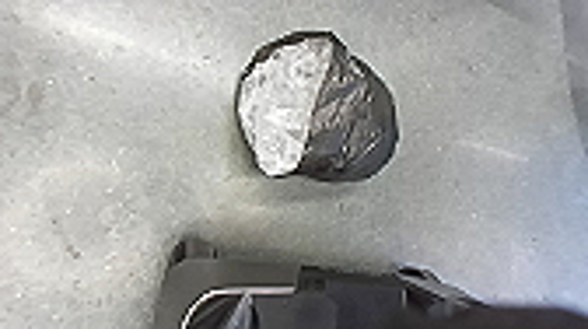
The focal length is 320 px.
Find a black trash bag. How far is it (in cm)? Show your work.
Pixel: (341, 152)
Edge pixels: (239, 106), (393, 106)
Size in pixels = 393 - 239 = 154 px
True size ≈ 32.6 cm
Depth = focal length * true size / size in pixels = 320 * 32.6 / 154 = 67.7 cm
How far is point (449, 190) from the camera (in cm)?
103.8
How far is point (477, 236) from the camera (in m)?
1.087
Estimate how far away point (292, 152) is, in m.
0.592
